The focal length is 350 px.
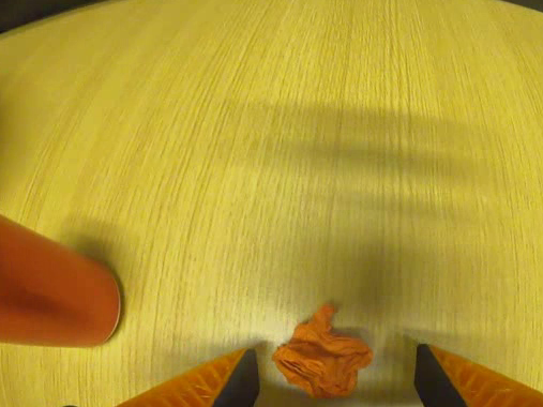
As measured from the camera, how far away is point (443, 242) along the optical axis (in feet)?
0.54

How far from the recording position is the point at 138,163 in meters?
0.21

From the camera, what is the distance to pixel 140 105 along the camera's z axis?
23.8 cm

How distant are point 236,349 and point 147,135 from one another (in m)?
0.16

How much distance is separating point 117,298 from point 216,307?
0.186ft

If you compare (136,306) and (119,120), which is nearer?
(136,306)

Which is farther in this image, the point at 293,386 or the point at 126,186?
the point at 126,186

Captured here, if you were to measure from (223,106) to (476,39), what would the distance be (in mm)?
235

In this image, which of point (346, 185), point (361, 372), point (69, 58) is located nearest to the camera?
point (361, 372)

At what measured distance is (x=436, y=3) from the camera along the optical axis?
0.870ft

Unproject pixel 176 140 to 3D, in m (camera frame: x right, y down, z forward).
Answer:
(-0.064, -0.046, 0.217)

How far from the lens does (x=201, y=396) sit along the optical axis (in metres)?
0.10

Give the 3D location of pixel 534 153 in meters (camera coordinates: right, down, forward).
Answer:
(0.177, -0.041, 0.181)

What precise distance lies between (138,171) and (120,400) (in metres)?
0.16

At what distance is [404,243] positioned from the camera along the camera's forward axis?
0.17 m

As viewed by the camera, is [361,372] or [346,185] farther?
[346,185]

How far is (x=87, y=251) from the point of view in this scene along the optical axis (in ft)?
0.63

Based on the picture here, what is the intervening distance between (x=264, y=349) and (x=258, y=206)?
87 mm

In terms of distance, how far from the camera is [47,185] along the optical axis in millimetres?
220

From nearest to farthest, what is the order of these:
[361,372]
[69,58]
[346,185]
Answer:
1. [361,372]
2. [346,185]
3. [69,58]

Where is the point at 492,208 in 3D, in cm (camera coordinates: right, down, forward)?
(12.7, 0.3, 17.0)

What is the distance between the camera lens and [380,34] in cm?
24.5

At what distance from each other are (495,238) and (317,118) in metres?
0.14
